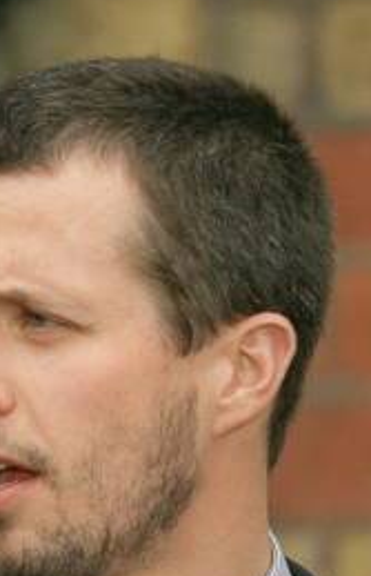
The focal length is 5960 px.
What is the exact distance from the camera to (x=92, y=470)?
500cm

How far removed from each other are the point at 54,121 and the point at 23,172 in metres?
0.09

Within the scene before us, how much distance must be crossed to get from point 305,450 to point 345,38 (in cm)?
56

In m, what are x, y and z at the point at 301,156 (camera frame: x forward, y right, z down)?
(5.66, 0.11, -0.12)

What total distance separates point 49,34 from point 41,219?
2.80 metres

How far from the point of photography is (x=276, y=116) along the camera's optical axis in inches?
221

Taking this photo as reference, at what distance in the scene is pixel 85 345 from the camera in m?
5.01

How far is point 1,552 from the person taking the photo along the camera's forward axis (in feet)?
16.0

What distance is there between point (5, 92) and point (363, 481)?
2.79m

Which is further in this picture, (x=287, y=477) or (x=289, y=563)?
(x=287, y=477)

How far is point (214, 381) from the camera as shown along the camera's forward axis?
5.30m

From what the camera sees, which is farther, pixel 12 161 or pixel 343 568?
pixel 343 568

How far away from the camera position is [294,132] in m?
5.69

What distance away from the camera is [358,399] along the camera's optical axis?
26.3ft

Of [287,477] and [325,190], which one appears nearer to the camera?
[325,190]

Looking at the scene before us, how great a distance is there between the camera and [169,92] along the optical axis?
5.42m

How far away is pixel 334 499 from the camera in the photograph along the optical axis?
8.00 m

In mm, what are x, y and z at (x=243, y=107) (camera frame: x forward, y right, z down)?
(5538, 54, -167)

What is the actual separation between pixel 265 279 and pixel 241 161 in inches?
4.5

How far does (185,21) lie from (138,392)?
8.80 ft

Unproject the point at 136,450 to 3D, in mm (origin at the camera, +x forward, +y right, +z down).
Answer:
(5088, -42, 138)
